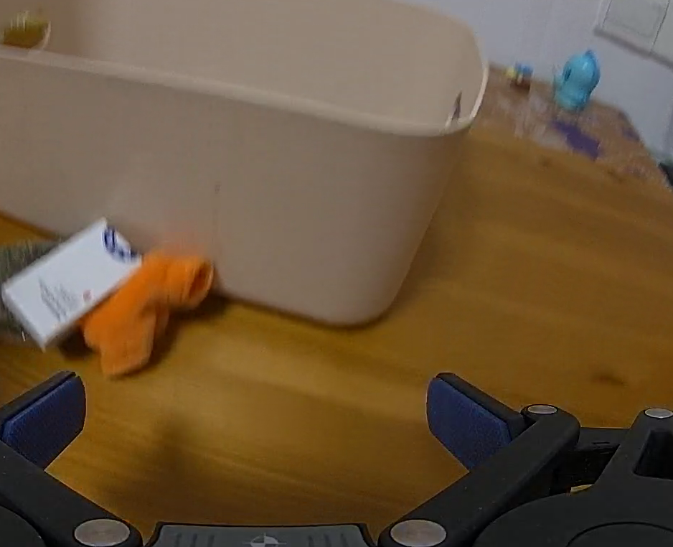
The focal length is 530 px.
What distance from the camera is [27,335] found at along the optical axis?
0.706 ft

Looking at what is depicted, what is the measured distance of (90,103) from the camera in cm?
18.1

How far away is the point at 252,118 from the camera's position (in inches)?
6.82

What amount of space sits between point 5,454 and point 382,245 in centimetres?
16.4

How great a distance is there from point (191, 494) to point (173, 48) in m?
0.311

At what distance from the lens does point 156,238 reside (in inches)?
8.99

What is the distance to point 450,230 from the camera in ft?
1.101

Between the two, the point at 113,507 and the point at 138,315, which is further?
the point at 138,315

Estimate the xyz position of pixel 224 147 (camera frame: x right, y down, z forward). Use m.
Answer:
(-0.039, -0.045, 0.184)

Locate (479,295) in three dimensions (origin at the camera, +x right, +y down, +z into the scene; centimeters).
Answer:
(8.1, 1.3, 29.5)

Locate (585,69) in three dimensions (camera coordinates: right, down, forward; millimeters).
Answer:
(279, -217, 514)

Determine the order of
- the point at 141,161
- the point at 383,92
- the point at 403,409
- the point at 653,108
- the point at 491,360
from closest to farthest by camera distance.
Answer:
the point at 141,161 < the point at 403,409 < the point at 491,360 < the point at 383,92 < the point at 653,108

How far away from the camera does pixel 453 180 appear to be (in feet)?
1.243

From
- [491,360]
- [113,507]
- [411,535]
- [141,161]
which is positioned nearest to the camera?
[411,535]

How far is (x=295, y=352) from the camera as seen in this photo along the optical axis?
0.244 m

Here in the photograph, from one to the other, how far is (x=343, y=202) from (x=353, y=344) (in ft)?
0.276

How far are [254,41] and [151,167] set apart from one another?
0.628ft

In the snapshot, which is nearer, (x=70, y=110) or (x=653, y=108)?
(x=70, y=110)

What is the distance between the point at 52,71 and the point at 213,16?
0.646 ft

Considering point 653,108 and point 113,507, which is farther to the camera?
point 653,108

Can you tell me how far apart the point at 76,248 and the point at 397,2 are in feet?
0.800

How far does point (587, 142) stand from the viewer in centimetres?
49.2

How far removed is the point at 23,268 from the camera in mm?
208
